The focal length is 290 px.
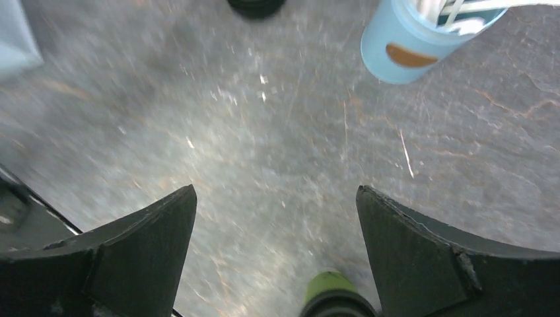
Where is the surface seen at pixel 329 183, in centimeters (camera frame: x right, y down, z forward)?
(7.3, 3.5, 41.1)

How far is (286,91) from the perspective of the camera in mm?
417

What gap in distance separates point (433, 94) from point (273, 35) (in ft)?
0.804

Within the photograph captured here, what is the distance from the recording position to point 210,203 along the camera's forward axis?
42.1cm

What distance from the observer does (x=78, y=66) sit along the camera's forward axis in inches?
17.26

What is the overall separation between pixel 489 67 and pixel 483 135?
9.6cm

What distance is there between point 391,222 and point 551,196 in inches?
17.43

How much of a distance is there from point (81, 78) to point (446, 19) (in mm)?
493

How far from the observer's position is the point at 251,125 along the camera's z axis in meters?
0.419

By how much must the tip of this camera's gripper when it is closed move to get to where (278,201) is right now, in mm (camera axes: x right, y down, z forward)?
(1, 45, 265)

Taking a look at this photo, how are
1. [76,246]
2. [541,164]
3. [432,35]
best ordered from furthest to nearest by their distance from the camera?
[541,164]
[432,35]
[76,246]

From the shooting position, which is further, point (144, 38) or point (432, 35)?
point (144, 38)

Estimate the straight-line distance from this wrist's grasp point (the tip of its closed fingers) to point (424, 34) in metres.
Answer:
0.227

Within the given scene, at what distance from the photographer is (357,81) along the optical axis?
1.347 ft

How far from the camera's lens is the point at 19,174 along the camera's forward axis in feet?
1.448

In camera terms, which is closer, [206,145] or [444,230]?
[444,230]

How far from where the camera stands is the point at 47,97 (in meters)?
0.441

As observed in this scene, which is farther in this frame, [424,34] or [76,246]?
[424,34]

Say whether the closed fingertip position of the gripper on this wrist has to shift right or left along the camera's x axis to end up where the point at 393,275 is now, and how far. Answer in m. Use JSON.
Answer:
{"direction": "right", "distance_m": 0.043}

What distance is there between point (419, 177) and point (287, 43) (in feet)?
0.884

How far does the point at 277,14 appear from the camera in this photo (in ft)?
1.375

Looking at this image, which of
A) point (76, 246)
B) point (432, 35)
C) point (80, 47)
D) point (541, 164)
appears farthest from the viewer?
point (80, 47)

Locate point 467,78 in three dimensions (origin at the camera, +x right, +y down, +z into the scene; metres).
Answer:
(0.267, -0.115, 0.401)

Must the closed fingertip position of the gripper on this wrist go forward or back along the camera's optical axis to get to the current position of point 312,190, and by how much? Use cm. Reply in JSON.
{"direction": "forward", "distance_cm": 26.3}

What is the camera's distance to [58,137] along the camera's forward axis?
1.439 ft

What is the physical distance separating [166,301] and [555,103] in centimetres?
52.9

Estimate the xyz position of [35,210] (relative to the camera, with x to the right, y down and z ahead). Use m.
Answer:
(-0.374, 0.078, 0.436)
